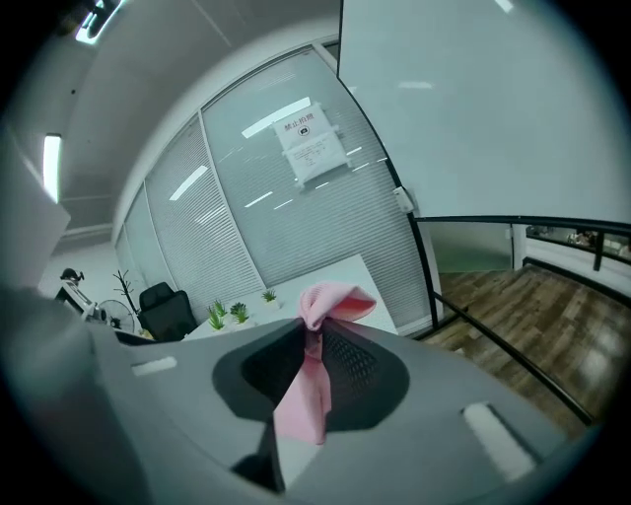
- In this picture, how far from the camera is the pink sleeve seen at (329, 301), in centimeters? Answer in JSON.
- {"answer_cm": 10.6}
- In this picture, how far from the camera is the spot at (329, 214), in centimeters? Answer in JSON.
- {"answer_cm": 87.0}
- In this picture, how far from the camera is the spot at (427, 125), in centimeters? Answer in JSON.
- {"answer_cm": 30.7}
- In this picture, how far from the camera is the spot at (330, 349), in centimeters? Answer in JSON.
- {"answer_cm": 9.4}
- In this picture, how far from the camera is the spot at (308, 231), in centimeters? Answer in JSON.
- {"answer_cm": 90.9}
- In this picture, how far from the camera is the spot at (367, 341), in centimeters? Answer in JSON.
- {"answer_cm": 7.0}
